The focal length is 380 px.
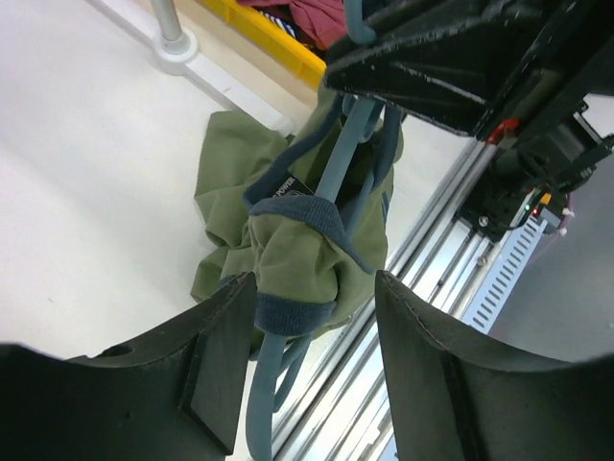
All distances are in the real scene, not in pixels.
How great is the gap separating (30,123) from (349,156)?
45.0 cm

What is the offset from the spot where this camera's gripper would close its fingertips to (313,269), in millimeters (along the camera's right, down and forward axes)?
(0, -2, 19)

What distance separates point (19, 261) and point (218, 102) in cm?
29.5

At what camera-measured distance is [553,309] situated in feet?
1.625

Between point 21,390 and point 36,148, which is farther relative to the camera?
point 36,148

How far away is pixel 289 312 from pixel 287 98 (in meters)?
0.406

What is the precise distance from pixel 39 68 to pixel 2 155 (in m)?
0.120

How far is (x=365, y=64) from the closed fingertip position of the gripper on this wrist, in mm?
101

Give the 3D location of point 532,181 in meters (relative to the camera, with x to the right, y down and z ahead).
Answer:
(0.278, -0.062, 0.468)

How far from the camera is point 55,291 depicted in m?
0.405

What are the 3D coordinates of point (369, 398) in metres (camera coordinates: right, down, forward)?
(0.067, 0.193, 0.432)

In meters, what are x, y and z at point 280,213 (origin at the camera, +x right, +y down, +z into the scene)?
(-0.015, -0.008, 0.178)

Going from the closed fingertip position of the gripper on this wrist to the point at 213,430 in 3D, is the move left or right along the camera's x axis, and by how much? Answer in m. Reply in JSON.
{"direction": "left", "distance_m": 0.024}

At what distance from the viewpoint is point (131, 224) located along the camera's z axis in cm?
43.6

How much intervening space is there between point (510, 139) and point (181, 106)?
0.420 meters

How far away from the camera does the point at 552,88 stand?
0.148 metres

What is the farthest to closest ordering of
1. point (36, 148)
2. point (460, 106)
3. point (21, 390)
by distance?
point (36, 148), point (460, 106), point (21, 390)

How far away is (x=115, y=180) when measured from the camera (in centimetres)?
44.5

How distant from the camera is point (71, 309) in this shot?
403mm

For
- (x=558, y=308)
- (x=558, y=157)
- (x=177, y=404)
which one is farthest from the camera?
(x=558, y=308)

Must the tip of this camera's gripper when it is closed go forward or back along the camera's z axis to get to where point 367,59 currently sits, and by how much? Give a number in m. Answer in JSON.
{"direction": "forward", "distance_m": 0.019}

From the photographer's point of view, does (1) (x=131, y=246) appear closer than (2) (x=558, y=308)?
Yes

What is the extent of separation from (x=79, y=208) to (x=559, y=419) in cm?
49.2

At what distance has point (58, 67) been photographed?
467 mm

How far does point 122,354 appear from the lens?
6.8cm

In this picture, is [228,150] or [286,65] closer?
[228,150]

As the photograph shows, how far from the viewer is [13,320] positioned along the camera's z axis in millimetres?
392
